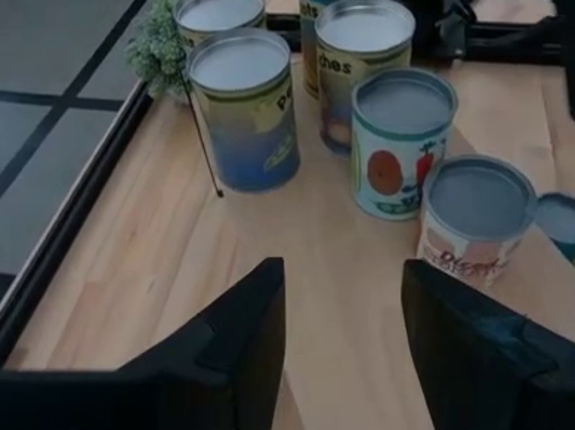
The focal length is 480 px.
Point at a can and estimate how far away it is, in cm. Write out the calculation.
Location: (238, 62)
Opposite edges: (235, 30), (250, 190)
Apparent span = √((250 - 235)² + (190 - 30)²) = 161 px
Real span ≈ 11.2 cm
Distance = focal length × real span / apparent span = 480 × 11.2 / 161 = 33.4 cm
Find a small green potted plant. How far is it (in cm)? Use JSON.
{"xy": [152, 52], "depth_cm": 56.7}
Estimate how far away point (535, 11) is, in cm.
75.5
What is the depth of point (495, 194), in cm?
28.6
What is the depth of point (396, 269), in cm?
31.7
